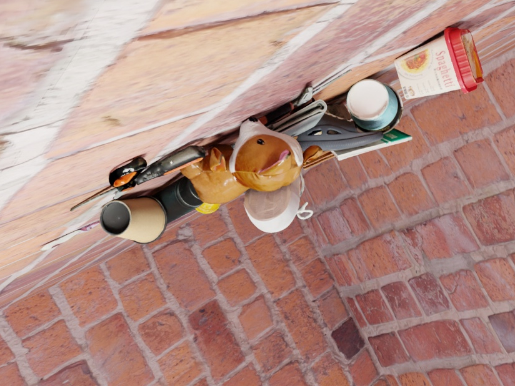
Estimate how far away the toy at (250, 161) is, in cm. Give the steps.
Edges: (204, 203), (291, 136)
Actual span ~ 16.9 cm
Span in pixels = sqrt((291 - 204)**2 + (203 - 136)**2) = 110 px
Focal length ~ 570 px
Distance from the camera = focal length * actual span / span in pixels = 570 * 16.9 / 110 = 87.6 cm
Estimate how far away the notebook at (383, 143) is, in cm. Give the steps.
Edges: (334, 154), (406, 133)
Actual span ~ 15.9 cm
Span in pixels = sqrt((406 - 334)**2 + (154 - 133)**2) = 75 px
Distance from the camera = focal length * actual span / span in pixels = 570 * 15.9 / 75 = 120.8 cm
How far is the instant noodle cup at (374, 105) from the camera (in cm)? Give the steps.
Edges: (346, 105), (402, 105)
Actual span ~ 11.0 cm
Span in pixels = 402 - 346 = 56 px
Distance from the camera = focal length * actual span / span in pixels = 570 * 11.0 / 56 = 112.0 cm
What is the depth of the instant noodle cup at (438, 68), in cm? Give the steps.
Edges: (398, 77), (478, 54)
Actual span ~ 14.8 cm
Span in pixels = sqrt((478 - 398)**2 + (77 - 54)**2) = 83 px
Distance from the camera = focal length * actual span / span in pixels = 570 * 14.8 / 83 = 101.6 cm
